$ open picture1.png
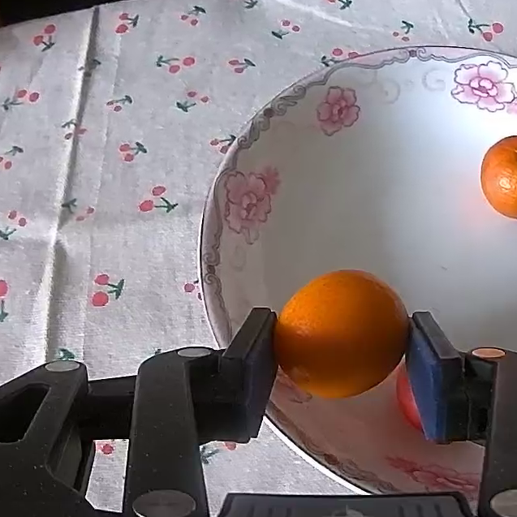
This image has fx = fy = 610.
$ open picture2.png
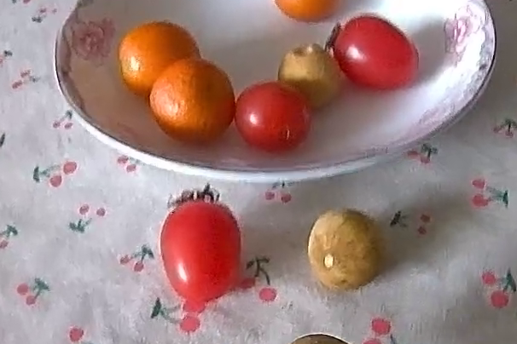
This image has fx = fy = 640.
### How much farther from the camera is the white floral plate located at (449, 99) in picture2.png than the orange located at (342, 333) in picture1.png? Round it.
0.10 metres

